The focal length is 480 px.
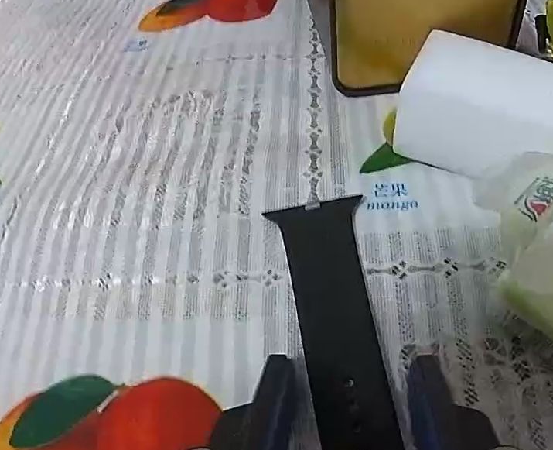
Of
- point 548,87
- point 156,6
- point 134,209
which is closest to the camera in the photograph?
point 548,87

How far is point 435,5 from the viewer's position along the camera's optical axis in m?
0.160

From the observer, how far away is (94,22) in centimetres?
27.3

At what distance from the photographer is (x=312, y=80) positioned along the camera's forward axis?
0.203 metres

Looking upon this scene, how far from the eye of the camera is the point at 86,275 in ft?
0.507

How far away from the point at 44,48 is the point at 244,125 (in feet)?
0.568

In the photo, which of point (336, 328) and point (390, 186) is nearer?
point (336, 328)

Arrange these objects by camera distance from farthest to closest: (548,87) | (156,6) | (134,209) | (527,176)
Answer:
(156,6) > (134,209) > (548,87) > (527,176)

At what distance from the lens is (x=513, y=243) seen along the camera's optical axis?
0.356ft

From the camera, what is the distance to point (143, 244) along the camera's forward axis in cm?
15.9

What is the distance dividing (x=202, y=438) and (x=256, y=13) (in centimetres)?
21.6

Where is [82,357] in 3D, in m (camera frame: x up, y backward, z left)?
(-0.040, -0.137, 0.062)

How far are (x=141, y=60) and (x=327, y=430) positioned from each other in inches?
7.91

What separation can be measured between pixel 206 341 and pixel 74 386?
0.045m

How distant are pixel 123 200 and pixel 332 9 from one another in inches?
4.09

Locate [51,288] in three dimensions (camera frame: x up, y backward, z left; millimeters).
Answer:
(-21, -154, 80)

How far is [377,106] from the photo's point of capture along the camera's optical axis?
0.618 feet

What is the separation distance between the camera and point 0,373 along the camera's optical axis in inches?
5.36

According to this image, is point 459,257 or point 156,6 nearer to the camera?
point 459,257

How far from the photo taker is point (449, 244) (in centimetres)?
14.3

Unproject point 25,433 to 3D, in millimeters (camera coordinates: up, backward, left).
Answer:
(-62, -123, 81)

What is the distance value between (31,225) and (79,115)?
0.212 ft

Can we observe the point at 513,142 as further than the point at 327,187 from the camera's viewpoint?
No
